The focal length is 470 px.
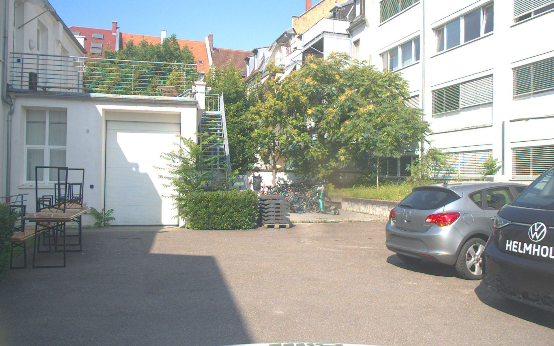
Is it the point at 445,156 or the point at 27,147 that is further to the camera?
the point at 445,156

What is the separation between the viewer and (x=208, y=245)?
34.0 ft

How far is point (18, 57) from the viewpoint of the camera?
53.0 feet

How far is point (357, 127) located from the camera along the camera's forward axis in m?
20.8

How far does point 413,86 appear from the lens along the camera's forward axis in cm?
2547

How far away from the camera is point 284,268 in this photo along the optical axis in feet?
26.2

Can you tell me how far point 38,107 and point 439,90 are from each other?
713 inches

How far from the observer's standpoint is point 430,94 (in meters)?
24.0

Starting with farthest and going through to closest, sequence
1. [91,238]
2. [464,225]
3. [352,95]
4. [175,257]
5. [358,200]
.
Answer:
1. [352,95]
2. [358,200]
3. [91,238]
4. [175,257]
5. [464,225]

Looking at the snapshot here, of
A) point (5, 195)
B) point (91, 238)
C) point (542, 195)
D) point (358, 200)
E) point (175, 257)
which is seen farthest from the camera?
point (358, 200)

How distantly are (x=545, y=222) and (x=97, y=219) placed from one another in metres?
13.0

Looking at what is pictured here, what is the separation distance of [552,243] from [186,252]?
6.51 metres

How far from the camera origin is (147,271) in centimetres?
738

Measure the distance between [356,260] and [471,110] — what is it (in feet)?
49.5

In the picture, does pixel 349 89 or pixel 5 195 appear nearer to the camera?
pixel 5 195

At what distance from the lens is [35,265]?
746 centimetres

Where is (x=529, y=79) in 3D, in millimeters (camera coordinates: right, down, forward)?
(9699, -3396, 18258)

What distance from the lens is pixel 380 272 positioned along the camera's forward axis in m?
7.72

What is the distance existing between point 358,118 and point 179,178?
9.56m

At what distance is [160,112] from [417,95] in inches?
589

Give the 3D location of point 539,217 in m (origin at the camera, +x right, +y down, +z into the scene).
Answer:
(2.85, 0.49, 5.15)

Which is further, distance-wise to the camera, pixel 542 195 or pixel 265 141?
pixel 265 141

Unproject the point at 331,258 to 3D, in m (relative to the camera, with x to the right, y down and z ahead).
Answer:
(0.96, 1.62, 8.98)
